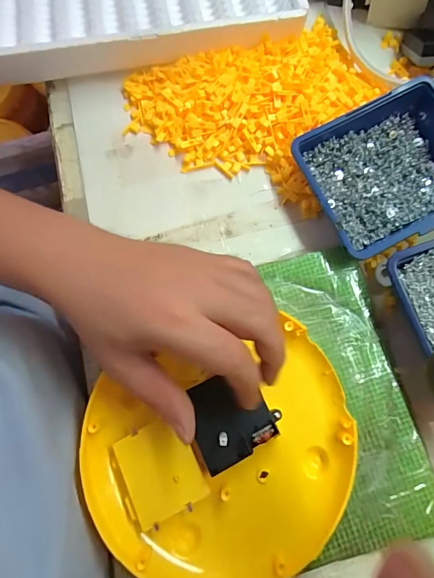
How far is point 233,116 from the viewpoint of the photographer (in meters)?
0.35

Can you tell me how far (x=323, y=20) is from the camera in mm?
378

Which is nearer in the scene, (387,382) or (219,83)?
(387,382)

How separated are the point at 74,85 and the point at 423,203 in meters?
0.35

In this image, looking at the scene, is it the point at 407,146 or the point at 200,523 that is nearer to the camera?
the point at 200,523

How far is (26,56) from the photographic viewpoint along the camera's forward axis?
33.2 centimetres

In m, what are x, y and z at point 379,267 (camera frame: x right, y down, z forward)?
(0.146, -0.020, 0.328)

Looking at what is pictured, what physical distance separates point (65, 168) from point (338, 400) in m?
0.32

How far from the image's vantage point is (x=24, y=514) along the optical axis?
0.26 metres

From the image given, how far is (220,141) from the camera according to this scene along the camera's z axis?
1.152ft

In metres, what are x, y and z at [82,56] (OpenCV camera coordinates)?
(-0.124, -0.217, 0.342)

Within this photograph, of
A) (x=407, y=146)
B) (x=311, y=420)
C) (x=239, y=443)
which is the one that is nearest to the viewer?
(x=239, y=443)

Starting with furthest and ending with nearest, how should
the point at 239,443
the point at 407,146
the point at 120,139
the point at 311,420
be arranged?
the point at 120,139 > the point at 407,146 > the point at 311,420 > the point at 239,443

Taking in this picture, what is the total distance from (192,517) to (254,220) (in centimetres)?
23.4

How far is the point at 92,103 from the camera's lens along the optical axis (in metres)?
0.38

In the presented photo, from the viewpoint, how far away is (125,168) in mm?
361

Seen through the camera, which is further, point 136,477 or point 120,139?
point 120,139

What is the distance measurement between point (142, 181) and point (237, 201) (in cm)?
9.2

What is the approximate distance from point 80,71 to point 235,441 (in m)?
0.35

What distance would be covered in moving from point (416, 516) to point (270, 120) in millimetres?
343

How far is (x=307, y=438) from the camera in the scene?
0.29 m

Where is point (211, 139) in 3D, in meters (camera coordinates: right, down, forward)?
(-0.005, -0.145, 0.352)

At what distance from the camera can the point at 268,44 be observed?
13.97 inches
